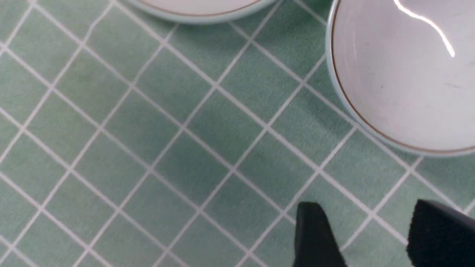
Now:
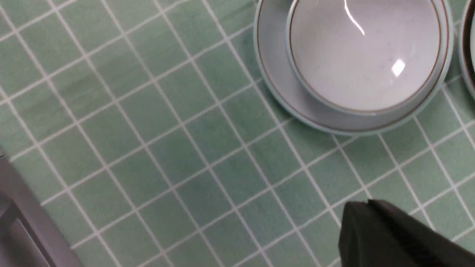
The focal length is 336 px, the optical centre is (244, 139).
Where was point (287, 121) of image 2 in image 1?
[171, 32]
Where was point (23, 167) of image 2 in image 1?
out of view
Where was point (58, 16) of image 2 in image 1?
out of view
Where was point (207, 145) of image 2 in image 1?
[88, 100]
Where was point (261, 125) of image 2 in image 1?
[141, 51]
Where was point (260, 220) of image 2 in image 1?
[186, 169]
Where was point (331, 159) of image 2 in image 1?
[247, 60]
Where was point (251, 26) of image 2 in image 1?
out of view
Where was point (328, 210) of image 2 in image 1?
[267, 128]
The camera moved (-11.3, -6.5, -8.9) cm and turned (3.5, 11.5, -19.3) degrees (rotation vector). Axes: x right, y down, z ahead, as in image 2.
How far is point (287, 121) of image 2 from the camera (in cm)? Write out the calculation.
Match in image 1: (171, 32)
Lens distortion: small
With the camera's turn undone = (171, 32) rotated by (-3.5, -11.5, 19.3) degrees = (138, 19)
Disparity in x = 138 - 287 = -149 px
Pixels from centre = 138 - 244 = -106 px
Depth = (focal length · move right - pixels from centre · move ahead) / disparity = (336 · (-11.3) - (-106) · (-8.9)) / (-149) = (-3796.8 - 943.4) / (-149) = -4740.2 / (-149) = 31.8 cm
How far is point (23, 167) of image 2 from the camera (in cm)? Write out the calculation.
Match in image 1: out of view, so can't triangulate
Depth by eye ≈ 30.0 cm
